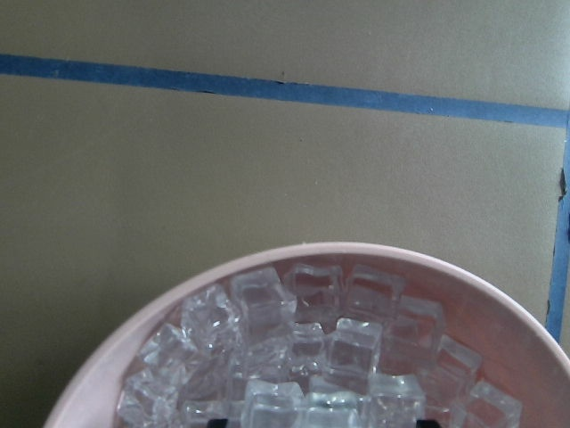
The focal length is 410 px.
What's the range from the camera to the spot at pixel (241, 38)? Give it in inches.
I'd say 8.7 inches.
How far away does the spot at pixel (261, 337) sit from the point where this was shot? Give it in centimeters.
Approximately 17.7 centimeters.
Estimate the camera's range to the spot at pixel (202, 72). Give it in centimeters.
Roughly 22.0 centimeters from the viewpoint.
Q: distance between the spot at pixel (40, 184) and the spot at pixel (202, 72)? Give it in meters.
The distance is about 0.103 meters.
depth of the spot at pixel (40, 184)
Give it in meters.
Roughly 0.216 meters.
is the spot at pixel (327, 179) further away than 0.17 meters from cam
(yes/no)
Yes.
